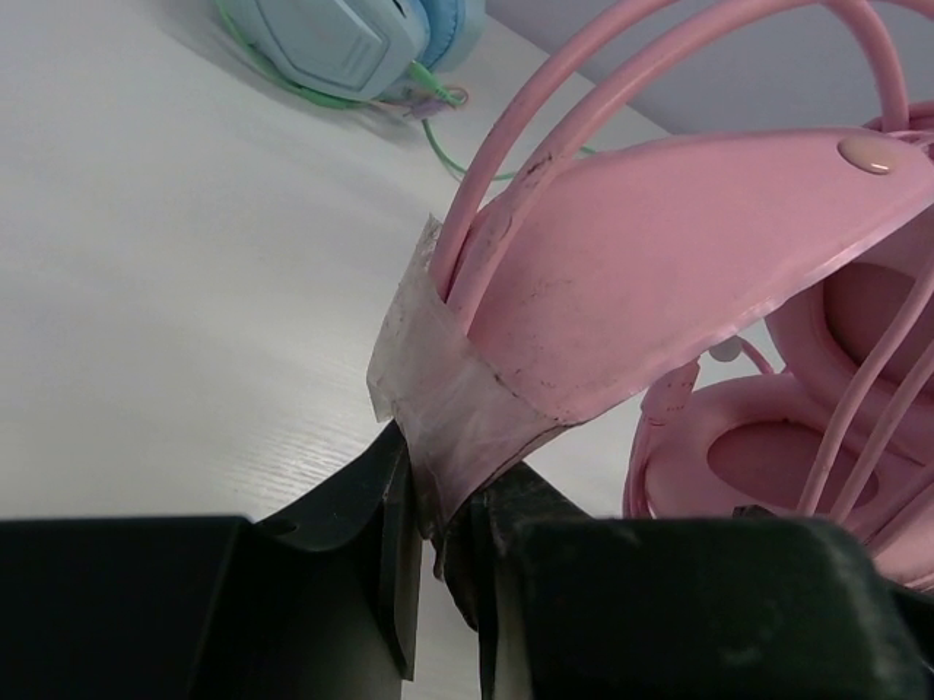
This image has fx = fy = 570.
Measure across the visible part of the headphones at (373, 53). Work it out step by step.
Real size ≈ 14.2 cm
Opposite edges: (259, 53), (469, 53)
Size in pixels = 469 − 259 = 210 px
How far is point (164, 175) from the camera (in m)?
0.303
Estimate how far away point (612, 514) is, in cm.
35.1
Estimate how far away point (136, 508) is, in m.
0.234
